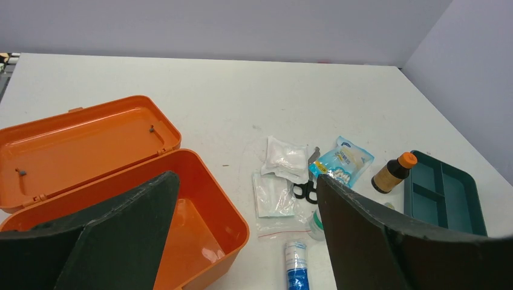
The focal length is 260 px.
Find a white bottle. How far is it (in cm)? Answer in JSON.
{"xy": [316, 232], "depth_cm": 45.3}
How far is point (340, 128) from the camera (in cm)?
65.0
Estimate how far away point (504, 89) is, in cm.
68.6
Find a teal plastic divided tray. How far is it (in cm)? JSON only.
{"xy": [442, 203], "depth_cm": 54.8}
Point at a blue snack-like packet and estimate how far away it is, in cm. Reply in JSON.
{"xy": [346, 161], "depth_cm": 54.8}
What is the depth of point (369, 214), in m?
0.086
